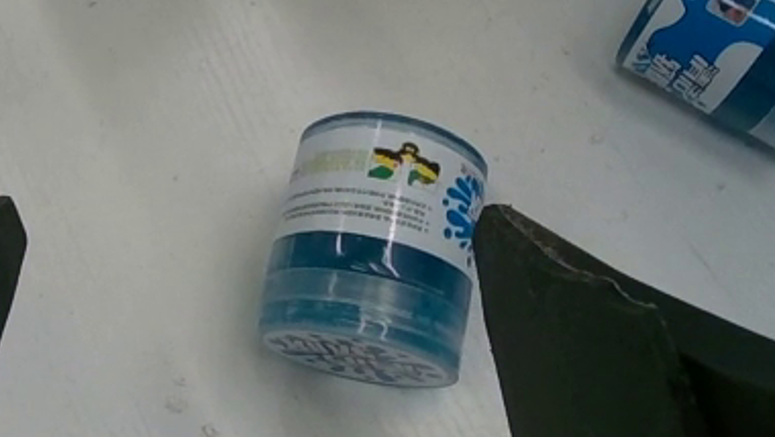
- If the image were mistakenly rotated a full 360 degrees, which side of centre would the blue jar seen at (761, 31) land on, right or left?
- right
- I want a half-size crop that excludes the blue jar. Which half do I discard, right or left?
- right
